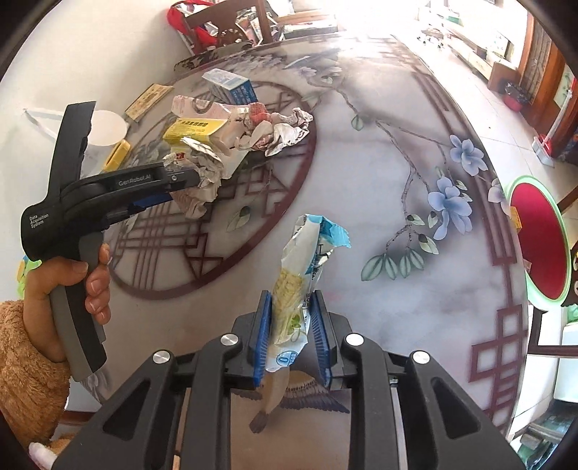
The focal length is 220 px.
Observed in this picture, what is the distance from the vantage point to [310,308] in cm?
10.7

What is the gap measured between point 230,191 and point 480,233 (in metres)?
0.28

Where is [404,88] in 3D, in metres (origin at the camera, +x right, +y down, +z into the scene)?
(0.183, -0.248, 0.254)

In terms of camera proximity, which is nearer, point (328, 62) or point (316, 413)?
point (316, 413)

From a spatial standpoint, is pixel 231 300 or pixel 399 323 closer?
pixel 399 323

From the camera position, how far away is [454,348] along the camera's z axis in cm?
13.8

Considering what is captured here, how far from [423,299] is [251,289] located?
0.16 metres

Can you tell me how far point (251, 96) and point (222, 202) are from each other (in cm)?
19.3

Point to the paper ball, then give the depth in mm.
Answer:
[208, 170], 218 mm

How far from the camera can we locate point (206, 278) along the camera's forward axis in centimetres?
22.1

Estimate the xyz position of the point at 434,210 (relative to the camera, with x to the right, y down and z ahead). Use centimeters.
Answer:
(14.4, -3.2, 18.5)

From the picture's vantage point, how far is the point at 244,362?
0.224 ft

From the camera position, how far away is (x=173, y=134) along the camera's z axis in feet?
0.84

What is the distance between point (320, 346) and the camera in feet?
0.26

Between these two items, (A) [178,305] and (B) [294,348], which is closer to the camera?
(B) [294,348]

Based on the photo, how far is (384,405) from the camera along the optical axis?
0.04 metres

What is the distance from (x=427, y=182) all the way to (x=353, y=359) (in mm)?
208

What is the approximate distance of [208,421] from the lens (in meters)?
0.04
